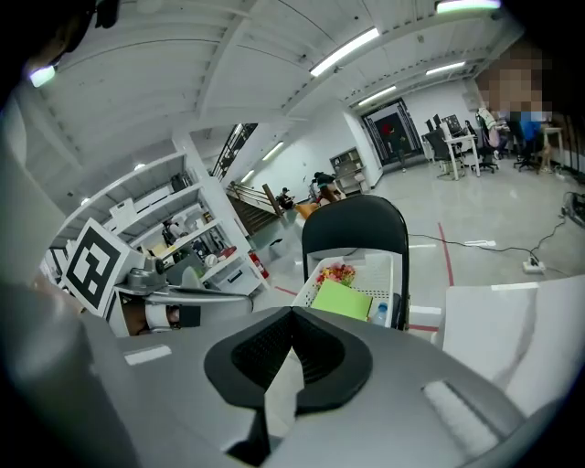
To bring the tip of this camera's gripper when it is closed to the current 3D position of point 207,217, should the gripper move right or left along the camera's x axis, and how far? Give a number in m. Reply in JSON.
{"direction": "left", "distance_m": 0.982}

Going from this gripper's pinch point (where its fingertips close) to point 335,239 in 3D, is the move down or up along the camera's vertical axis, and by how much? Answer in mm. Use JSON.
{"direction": "up", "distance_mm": 49}

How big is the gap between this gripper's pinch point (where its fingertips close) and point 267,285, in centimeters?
164.2

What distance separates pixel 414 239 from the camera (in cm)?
113.6

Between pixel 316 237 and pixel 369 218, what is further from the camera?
pixel 316 237

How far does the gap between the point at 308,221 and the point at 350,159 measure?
3.789 m

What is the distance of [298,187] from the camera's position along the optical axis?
4981mm

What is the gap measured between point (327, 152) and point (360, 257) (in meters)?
4.262

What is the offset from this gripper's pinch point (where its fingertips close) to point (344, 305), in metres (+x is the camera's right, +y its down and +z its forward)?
(0.157, 0.146, 0.261)

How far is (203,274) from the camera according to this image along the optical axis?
3.964ft

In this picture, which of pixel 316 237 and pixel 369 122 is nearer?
pixel 316 237

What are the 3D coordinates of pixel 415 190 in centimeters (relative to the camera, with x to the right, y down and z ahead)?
(231.9, -90.0, 203.3)

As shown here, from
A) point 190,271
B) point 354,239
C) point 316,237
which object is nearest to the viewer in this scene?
point 354,239

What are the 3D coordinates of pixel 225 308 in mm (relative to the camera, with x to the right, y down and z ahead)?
(-70, 73, 126)

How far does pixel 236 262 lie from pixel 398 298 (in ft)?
5.088

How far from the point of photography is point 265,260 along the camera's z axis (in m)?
2.426

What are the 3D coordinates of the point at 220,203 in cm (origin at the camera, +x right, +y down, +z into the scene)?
(-95.0, -45.6, 166.9)

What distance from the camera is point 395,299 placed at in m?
0.427

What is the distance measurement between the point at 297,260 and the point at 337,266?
60.49 inches

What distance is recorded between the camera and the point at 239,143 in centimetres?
439.3

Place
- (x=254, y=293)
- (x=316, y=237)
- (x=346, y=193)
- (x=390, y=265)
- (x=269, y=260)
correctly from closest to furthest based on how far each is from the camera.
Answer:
(x=390, y=265), (x=316, y=237), (x=254, y=293), (x=269, y=260), (x=346, y=193)

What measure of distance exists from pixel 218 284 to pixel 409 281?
1679mm

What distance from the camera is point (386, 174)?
433.3 centimetres

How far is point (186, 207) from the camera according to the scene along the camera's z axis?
5.099ft

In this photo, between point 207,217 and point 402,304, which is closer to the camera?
point 402,304

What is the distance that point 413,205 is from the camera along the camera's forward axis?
1664 mm

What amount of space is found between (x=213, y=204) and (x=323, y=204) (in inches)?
53.60
